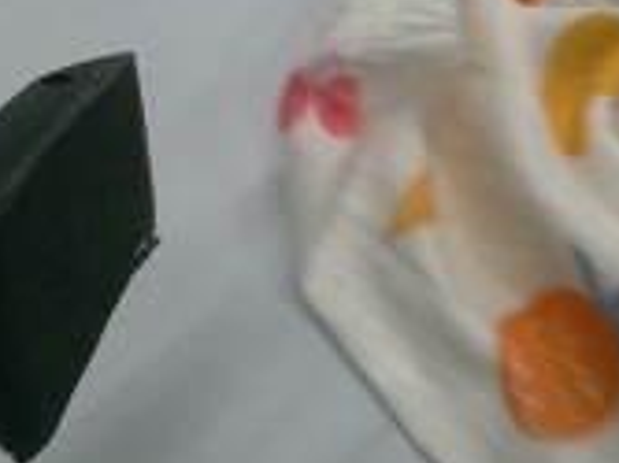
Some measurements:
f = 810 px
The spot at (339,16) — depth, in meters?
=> roughly 0.143 metres
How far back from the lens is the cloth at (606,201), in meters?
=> roughly 0.140 metres
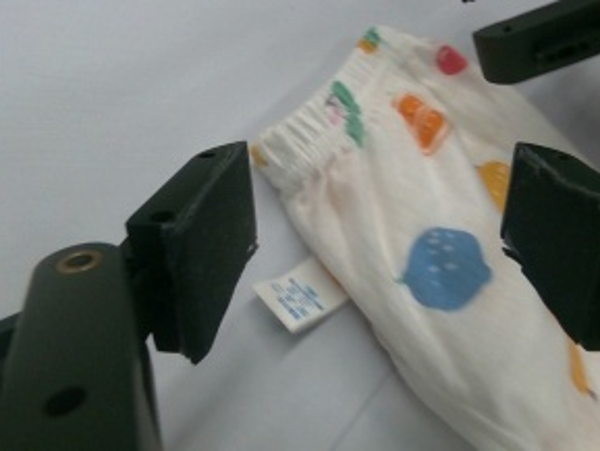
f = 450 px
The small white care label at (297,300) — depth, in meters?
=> roughly 0.154 metres
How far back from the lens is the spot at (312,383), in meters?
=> roughly 0.145 metres
